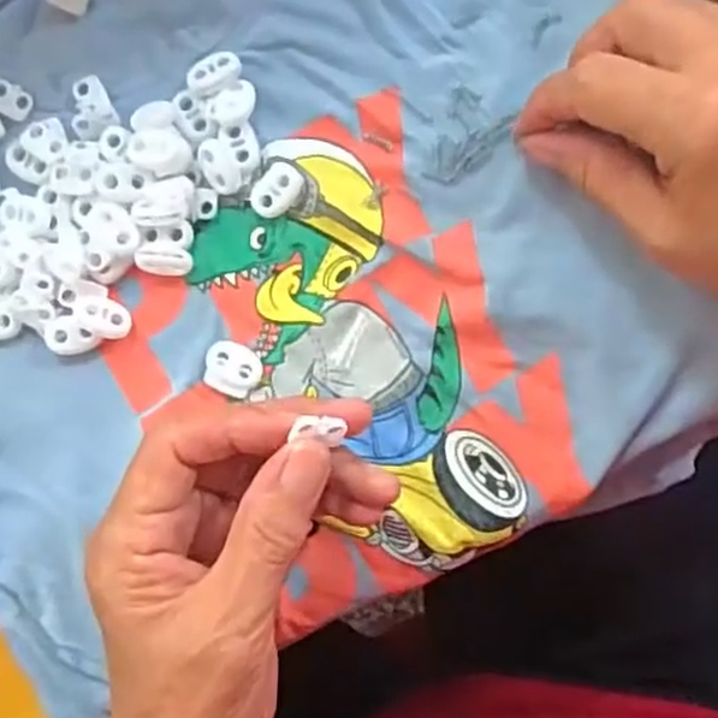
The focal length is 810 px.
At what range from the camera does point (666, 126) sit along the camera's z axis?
0.242 metres

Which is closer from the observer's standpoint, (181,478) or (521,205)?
(181,478)

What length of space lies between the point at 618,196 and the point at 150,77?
186 millimetres

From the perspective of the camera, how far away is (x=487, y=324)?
0.311 m

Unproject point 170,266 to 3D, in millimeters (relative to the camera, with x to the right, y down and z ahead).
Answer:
(-74, -37, 312)

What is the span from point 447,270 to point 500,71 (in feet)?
0.269

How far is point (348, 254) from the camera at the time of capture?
31.7 cm

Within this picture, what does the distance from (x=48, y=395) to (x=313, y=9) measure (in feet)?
0.619

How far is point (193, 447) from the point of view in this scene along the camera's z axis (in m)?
0.259

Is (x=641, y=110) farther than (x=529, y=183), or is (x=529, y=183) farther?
(x=529, y=183)

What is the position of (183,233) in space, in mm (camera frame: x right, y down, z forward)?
(-70, -50, 315)

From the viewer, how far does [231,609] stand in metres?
0.252

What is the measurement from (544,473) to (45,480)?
0.643 ft

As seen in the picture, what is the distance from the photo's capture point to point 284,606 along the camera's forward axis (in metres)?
0.320

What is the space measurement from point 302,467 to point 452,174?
5.17 inches

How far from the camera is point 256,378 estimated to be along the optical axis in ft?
1.039

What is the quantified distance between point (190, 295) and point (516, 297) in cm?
12.7

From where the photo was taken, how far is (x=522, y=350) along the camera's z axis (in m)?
0.312

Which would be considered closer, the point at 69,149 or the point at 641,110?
the point at 641,110

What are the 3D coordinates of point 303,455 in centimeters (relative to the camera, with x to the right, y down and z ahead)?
(-1.8, 3.0, 26.1)

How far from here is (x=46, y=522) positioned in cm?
32.8
